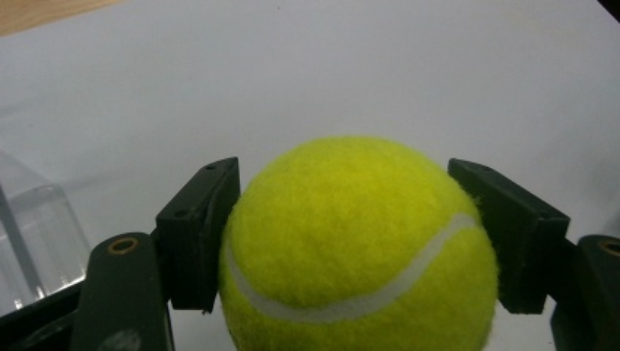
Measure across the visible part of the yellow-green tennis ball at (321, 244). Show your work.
Physical size ~ 6.2 cm
Edge pixels: (222, 244), (489, 244)
Apparent size = 489 - 222 = 267 px
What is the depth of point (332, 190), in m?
0.067
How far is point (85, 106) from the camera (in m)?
0.209
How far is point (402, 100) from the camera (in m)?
0.267
